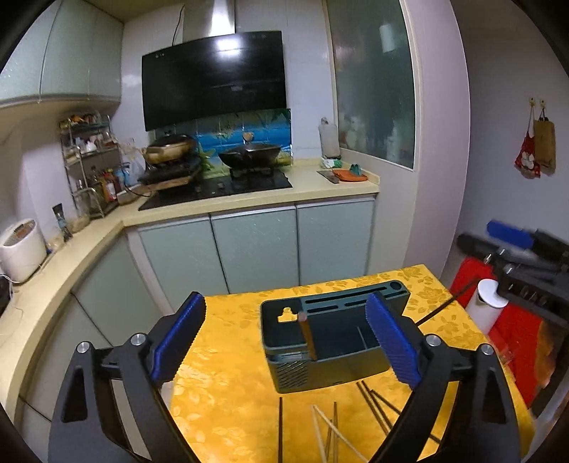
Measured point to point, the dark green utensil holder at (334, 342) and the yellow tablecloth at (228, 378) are 20.5 centimeters apart.
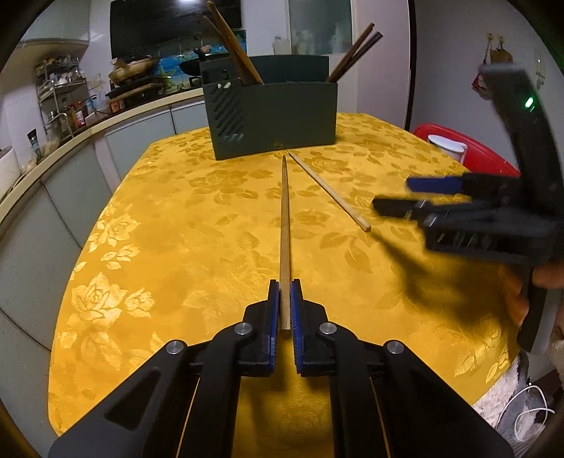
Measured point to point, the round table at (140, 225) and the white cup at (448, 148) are 74.2 centimeters apart.
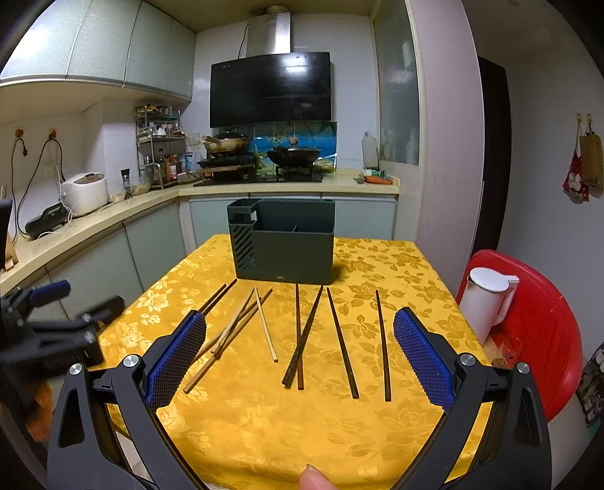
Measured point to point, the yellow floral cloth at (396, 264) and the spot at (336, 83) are 143.4 centimeters apart.
